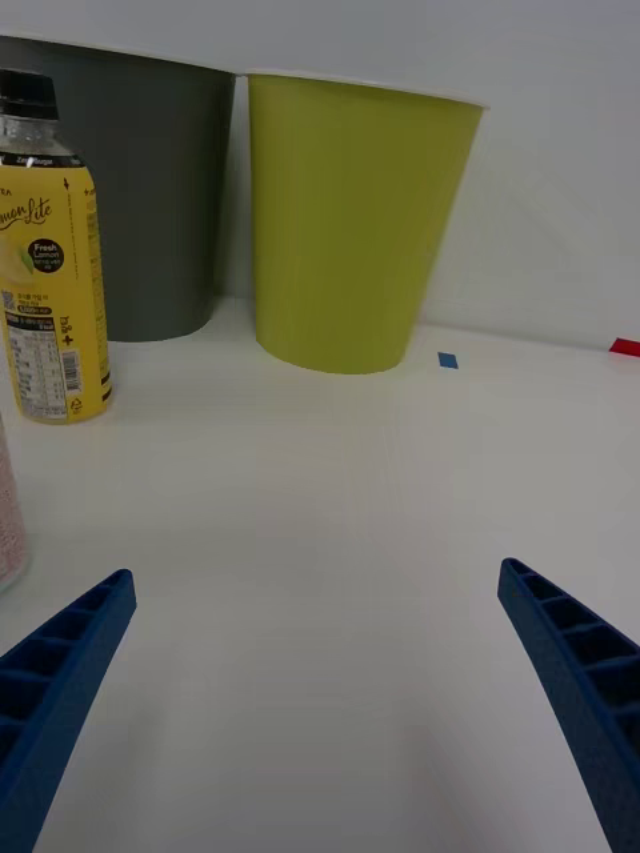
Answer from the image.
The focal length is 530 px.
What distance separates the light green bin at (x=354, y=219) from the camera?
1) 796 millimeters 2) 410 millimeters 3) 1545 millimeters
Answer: 2
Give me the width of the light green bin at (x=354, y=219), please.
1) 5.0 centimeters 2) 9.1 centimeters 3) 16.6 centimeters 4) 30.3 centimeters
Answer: 3
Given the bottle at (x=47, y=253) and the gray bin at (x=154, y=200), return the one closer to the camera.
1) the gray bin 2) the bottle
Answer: 2
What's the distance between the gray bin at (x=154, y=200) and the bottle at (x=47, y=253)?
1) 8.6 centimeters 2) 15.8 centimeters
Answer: 2
